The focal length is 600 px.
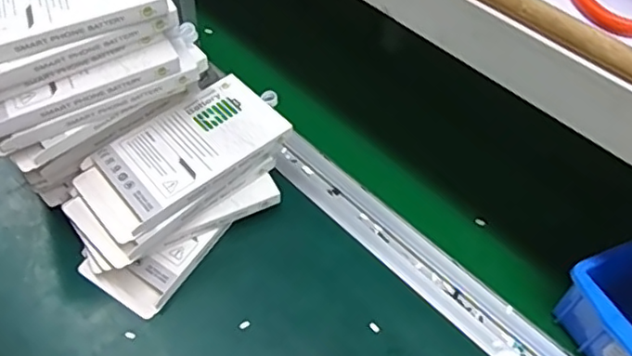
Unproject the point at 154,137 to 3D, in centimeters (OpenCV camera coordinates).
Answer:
(-12.2, -3.1, 43.8)

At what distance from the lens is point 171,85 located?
40.7 cm

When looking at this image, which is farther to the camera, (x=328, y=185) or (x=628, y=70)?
(x=328, y=185)

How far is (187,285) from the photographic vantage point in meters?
0.45

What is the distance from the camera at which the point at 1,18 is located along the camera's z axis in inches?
13.85

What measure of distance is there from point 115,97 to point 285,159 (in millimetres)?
176

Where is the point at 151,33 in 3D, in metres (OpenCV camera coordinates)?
(-0.108, -0.094, 0.382)

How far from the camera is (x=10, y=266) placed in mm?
440

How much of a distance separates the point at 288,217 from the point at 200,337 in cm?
11.8

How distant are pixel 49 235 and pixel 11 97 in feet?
0.45

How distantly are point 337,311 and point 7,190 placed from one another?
0.961 ft

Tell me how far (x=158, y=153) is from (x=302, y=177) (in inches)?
5.36

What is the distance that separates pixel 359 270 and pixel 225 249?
104mm

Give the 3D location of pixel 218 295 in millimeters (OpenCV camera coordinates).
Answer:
(-74, 87, 440)

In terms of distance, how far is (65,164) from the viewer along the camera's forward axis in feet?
1.43

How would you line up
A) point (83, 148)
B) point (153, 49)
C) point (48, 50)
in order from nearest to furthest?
point (48, 50), point (153, 49), point (83, 148)

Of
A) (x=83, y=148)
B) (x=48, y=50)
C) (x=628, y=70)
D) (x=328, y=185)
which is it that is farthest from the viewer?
(x=328, y=185)

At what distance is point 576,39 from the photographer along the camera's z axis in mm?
298

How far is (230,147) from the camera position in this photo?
437mm

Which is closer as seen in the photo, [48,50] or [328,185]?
[48,50]

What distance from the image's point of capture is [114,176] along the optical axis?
1.379 ft

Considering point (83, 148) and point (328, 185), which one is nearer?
point (83, 148)

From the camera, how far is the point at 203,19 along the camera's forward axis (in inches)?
24.34
